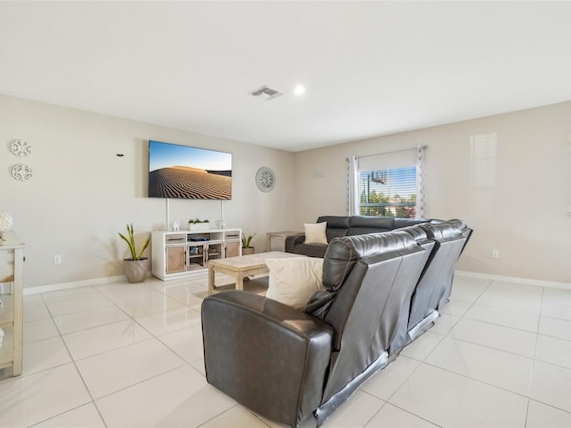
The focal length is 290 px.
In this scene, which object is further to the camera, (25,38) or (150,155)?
(150,155)

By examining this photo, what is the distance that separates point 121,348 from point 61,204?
266 centimetres

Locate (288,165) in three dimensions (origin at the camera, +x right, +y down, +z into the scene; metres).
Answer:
(0.06, -1.17, 7.10)

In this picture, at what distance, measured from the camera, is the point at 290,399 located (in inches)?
53.8

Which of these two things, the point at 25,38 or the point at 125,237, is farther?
the point at 125,237

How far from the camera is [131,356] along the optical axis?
2178 mm

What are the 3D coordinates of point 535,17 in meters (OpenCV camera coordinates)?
(1.84, -1.45, 2.20)

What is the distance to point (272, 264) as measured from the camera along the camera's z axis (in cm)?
177

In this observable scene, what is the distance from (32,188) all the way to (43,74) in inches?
59.1

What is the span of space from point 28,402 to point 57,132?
3506 mm

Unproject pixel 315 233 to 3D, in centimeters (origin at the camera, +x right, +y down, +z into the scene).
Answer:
(54, 36, 543)

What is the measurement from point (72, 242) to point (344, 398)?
4091 mm

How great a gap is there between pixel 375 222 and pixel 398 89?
237 cm

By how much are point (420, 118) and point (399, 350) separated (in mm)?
3611

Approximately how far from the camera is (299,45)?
250 cm

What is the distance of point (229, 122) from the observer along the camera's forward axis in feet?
15.4

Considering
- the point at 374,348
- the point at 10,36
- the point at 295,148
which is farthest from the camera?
the point at 295,148

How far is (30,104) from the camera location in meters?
3.71

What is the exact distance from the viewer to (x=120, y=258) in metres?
4.43

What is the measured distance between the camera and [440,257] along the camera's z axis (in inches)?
92.7

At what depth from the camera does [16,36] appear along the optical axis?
7.74 ft

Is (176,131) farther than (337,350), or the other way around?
(176,131)

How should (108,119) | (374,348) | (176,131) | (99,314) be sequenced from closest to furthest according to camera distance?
(374,348) → (99,314) → (108,119) → (176,131)
